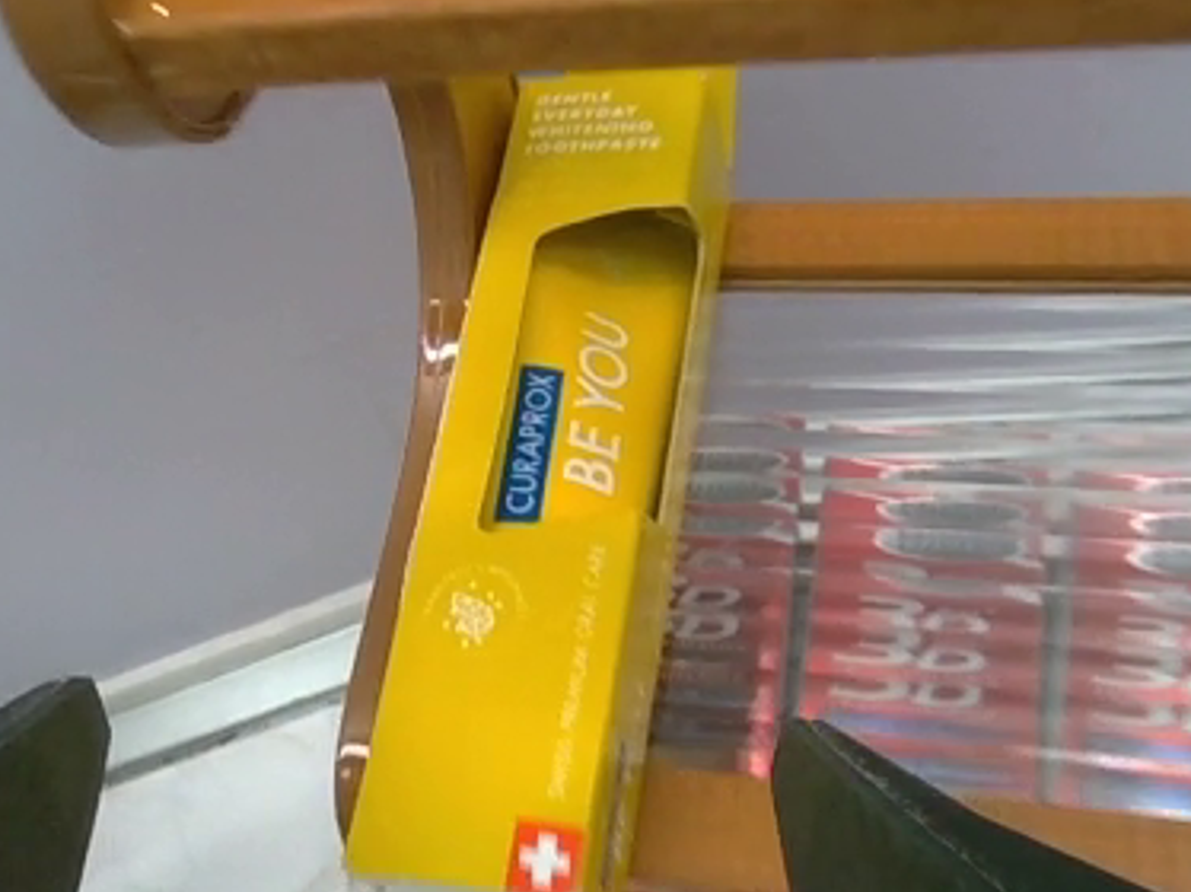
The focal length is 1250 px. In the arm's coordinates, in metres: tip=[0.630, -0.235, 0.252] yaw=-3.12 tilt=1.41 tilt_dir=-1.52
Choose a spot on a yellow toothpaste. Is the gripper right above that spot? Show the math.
Yellow toothpaste: pixel (514, 708)
Where the gripper would land: (474, 833)
Gap right in the image ~ 0.006 m
Gap up in the image ~ 0.018 m
Image right, in the arm's axes = (cos(yaw), sin(yaw)) = (cos(-3.12), sin(-3.12)) = (-1.000, -0.022)
Image up, in the arm's axes = (-sin(yaw), cos(yaw)) = (0.022, -1.000)
Move = gap right * image right + gap up * image up = 0.006 * (-1.000, -0.022) + 0.018 * (0.022, -1.000) = (-0.006, -0.018) m
New position = tip + move = (0.630, -0.235) + (-0.006, -0.018) = (0.624, -0.253) m
Distance to move = sqrt((-0.006)**2 + (-0.018)**2) = 0.019 m
Lined up (within 0.02 m)? 0.019 < 0.02, so yes
